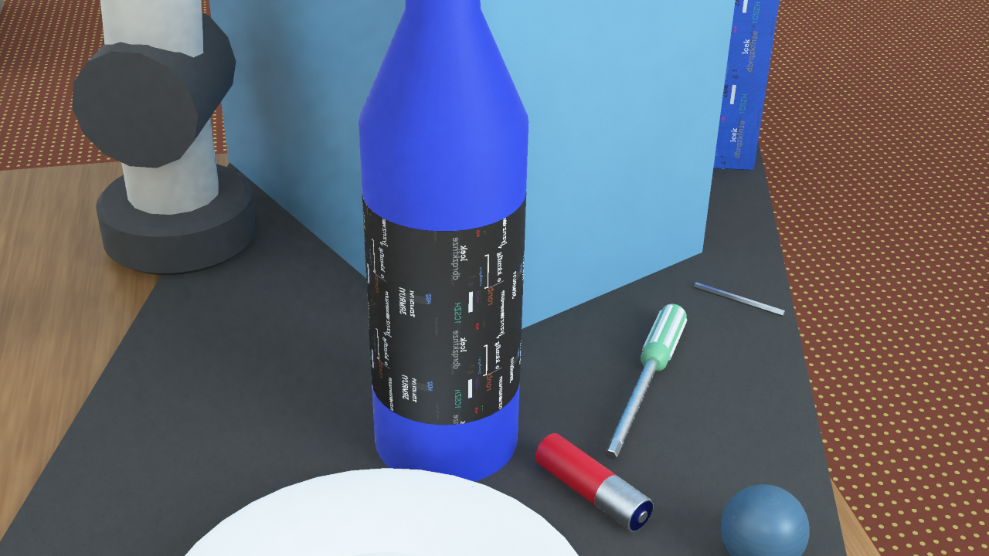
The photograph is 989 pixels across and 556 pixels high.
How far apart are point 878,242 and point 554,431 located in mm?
1891

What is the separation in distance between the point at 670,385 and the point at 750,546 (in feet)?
0.496

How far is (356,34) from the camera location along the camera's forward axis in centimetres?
66.7

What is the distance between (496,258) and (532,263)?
160 millimetres

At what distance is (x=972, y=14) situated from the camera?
346.8 centimetres

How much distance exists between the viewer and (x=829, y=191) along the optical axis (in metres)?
2.547

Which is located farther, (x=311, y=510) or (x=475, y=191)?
(x=311, y=510)

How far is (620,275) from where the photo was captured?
0.751 metres

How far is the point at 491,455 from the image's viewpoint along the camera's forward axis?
23.63 inches

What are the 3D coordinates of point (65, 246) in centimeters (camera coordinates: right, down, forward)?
(-28.6, -2.1, 79.1)

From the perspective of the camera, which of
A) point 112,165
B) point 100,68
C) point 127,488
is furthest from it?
point 112,165

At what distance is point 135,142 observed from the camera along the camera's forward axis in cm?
71.3

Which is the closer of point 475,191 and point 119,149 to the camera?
point 475,191

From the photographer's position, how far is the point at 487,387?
1.881 ft

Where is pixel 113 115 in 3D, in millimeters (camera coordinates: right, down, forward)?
(-227, -97, 705)

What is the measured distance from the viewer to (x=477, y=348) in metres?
0.557

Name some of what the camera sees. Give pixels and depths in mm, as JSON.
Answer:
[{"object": "ball", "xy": [764, 523], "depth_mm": 531}, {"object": "battery", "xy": [594, 482], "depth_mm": 580}]

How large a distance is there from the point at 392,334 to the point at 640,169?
0.227m
